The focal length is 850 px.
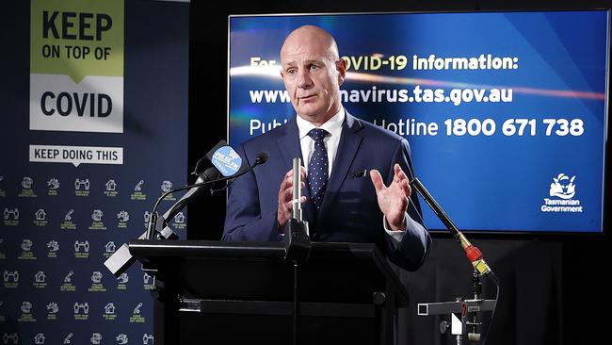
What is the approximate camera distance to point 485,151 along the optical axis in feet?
15.5

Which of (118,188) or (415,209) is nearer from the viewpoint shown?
(415,209)

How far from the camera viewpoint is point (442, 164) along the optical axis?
473cm

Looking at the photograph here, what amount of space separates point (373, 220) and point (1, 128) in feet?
8.73

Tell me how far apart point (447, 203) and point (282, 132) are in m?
1.26

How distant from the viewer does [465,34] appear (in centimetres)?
473

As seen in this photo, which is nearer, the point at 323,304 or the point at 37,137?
the point at 323,304

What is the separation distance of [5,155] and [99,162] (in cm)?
54

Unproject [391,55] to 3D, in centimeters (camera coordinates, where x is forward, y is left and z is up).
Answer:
(478, -48, 66)

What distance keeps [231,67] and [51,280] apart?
5.35ft

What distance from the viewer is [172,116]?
5.02 m

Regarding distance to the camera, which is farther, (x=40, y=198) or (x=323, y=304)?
(x=40, y=198)

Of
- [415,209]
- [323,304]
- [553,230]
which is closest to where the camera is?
[323,304]

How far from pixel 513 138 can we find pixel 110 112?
2.32 metres

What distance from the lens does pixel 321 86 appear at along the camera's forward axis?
375 cm

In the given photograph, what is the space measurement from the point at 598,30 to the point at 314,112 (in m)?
1.85

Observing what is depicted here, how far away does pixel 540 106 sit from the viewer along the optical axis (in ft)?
15.3

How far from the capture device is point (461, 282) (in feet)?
15.7

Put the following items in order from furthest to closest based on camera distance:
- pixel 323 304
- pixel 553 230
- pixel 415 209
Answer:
pixel 553 230 → pixel 415 209 → pixel 323 304

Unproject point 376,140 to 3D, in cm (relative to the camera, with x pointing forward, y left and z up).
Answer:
(366, -30, 14)

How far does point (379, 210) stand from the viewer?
10.7 ft

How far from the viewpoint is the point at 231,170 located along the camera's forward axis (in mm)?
2064

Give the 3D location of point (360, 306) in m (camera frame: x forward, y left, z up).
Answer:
(1.92, -0.12, -0.31)
